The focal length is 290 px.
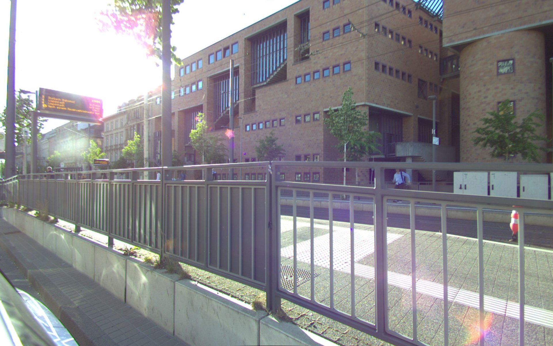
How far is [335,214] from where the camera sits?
10.9 metres

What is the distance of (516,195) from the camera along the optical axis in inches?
421

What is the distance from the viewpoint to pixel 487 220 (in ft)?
29.7

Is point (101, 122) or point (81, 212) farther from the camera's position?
point (101, 122)

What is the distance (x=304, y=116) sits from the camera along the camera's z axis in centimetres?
3212

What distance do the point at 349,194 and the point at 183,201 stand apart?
9310 mm

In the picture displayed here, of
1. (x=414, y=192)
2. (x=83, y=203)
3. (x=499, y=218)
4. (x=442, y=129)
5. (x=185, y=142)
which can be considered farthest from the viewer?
(x=185, y=142)

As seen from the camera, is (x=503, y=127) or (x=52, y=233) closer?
(x=52, y=233)

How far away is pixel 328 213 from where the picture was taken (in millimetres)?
11082

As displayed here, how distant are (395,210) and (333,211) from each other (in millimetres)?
2351

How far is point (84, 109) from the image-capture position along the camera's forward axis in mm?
8874

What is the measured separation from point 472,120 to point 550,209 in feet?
57.6

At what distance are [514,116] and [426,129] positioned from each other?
18459 millimetres

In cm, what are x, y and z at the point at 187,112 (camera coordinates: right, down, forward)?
(-1480, -1006, 5014)

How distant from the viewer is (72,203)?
490 centimetres

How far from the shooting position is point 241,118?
39.0 m

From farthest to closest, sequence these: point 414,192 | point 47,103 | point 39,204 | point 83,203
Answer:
point 414,192 > point 47,103 > point 39,204 > point 83,203

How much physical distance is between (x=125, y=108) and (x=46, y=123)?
53.6m

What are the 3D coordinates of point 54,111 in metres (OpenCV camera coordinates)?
(-6.31, -1.70, 8.34)

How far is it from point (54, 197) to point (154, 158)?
164 ft

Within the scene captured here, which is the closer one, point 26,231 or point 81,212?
point 81,212

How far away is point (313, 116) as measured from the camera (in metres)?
31.4

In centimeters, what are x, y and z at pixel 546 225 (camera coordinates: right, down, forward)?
(779, 147, 816)
